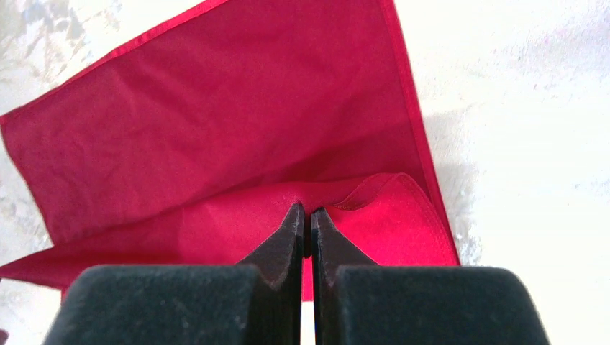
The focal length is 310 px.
<question>What is the distance between the camera and the point at 80,75 (cm)? No need to be exact.</question>
<answer>31 cm</answer>
<question>What's the distance from my viewpoint to the point at 370,312 (cm)? No need to be exact.</question>
<answer>3 cm</answer>
<question>What is the depth value of the point at 282,21 (cm)? No need to be exact.</question>
<answer>23 cm</answer>
<question>does the camera sit more than 10 cm from the point at 183,259
(yes/no)</question>
<answer>yes</answer>
<question>Which one is less deep in the scene, the point at 44,200 or the point at 272,62?</question>
<answer>the point at 272,62</answer>
<question>Could you estimate how far the point at 516,86 is from the camera (cm)? No need to be exact.</question>
<answer>19 cm</answer>
